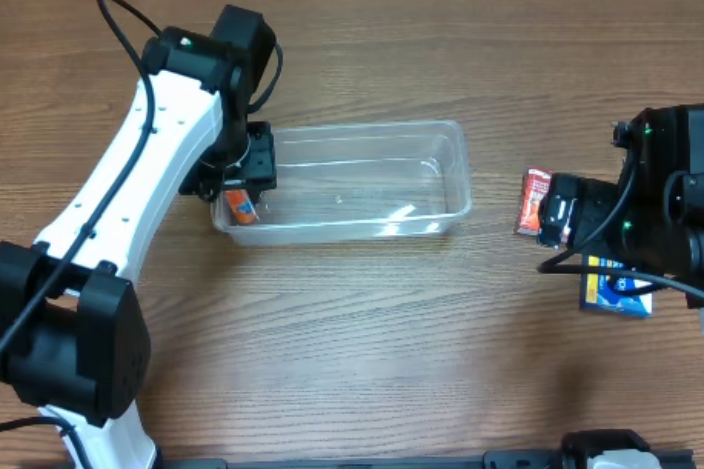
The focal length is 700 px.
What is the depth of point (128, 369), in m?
0.476
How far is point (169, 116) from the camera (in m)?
0.520
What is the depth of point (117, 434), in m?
0.573
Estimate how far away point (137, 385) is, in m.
0.508
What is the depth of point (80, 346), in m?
0.445
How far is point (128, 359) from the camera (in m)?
0.470
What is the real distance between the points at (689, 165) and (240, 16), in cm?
39.3
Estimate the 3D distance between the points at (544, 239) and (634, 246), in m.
0.088
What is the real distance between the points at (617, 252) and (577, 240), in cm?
3.4
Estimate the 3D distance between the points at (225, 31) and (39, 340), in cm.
31.4
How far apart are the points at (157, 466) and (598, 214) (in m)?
0.483
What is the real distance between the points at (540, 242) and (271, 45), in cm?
31.2
